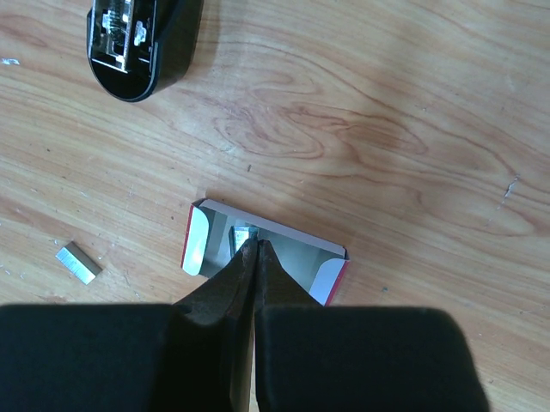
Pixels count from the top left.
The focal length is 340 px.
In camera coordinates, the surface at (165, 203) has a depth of 0.162 m.
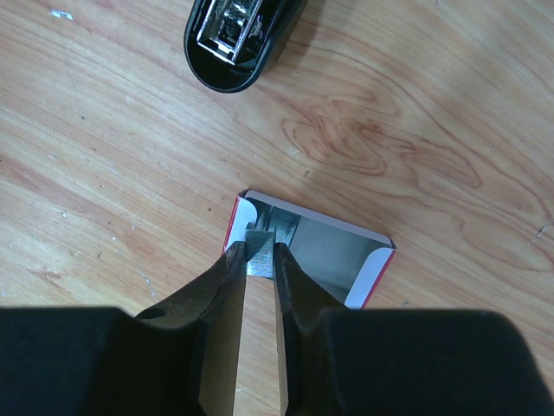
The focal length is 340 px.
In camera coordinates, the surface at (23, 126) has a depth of 0.161 m.
